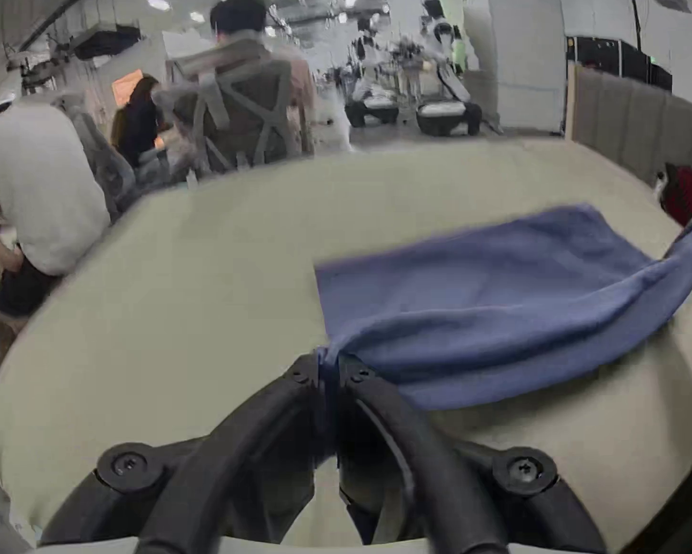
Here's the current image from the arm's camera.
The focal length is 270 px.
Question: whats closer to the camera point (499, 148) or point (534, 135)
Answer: point (499, 148)

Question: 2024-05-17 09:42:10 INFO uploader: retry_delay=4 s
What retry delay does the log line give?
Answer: The log line gives a retry delay of 4 s.

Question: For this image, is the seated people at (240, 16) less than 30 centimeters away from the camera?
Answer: no

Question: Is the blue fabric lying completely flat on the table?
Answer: No, its near side is lifted and folded over.

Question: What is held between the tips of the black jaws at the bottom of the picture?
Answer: The gripper is holding a corner of a blue cloth.

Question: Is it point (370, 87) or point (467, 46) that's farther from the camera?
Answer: point (370, 87)

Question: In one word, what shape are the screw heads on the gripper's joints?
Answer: Round

